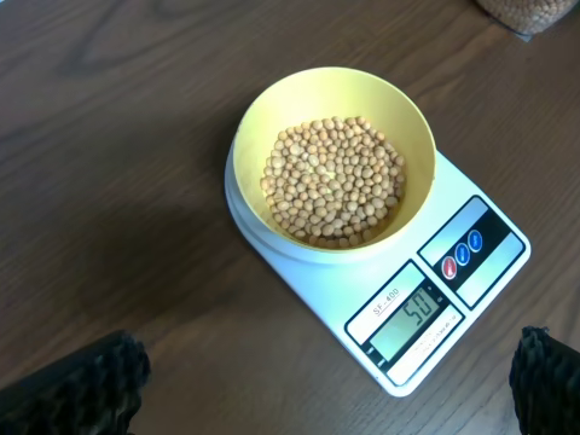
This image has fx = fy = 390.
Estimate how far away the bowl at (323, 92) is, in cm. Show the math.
Real span ≈ 12.2 cm
Edges: (284, 239), (383, 80)
Span in the image = sqrt((383 - 284)^2 + (239 - 80)^2) = 187 px
Depth = focal length * real span / span in the image = 390 * 12.2 / 187 = 25.4 cm
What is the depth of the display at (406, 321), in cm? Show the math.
Real span ≈ 5.2 cm
Edges: (378, 350), (431, 297)
Span in the image = sqrt((431 - 378)^2 + (350 - 297)^2) = 75 px
Depth = focal length * real span / span in the image = 390 * 5.2 / 75 = 27.0 cm
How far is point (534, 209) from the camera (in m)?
0.321
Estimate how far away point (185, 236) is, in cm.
29.6
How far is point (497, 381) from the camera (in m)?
0.275
